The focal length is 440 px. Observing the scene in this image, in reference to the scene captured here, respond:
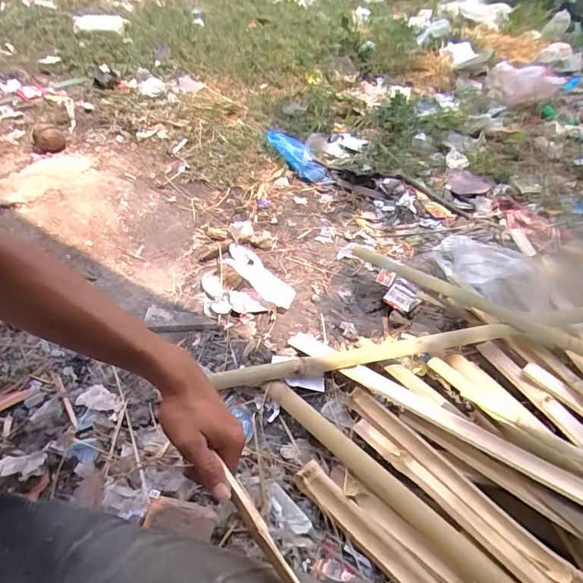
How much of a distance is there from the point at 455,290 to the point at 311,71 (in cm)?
118.2

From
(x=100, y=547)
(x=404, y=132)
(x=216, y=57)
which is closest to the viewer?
(x=100, y=547)

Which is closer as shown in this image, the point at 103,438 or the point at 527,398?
the point at 103,438

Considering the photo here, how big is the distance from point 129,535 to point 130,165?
104.5 centimetres

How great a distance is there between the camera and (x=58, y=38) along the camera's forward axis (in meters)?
1.697

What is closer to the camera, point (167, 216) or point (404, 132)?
point (167, 216)

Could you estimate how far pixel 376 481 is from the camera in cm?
69.9

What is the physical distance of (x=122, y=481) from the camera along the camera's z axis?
688 mm

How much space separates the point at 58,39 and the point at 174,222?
1181mm

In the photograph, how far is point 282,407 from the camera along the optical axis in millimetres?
795

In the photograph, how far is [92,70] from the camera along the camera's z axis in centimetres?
154.2

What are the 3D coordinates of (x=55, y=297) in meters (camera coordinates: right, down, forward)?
(-0.234, 0.006, 0.432)

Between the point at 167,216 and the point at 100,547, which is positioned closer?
the point at 100,547

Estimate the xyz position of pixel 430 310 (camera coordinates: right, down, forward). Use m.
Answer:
(0.320, 0.044, 1.002)

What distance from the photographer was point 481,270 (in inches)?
41.69

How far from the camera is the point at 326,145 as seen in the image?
4.582 ft

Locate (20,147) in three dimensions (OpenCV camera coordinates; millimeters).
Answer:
(-749, -398, 1207)

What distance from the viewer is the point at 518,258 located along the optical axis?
102.2 cm

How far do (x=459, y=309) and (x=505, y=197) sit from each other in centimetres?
59.9

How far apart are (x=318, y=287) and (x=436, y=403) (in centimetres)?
37.2

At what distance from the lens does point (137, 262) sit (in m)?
1.005

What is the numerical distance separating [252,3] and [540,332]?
224.1cm

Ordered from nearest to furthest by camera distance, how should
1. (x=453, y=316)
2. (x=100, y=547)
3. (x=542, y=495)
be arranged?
1. (x=100, y=547)
2. (x=542, y=495)
3. (x=453, y=316)
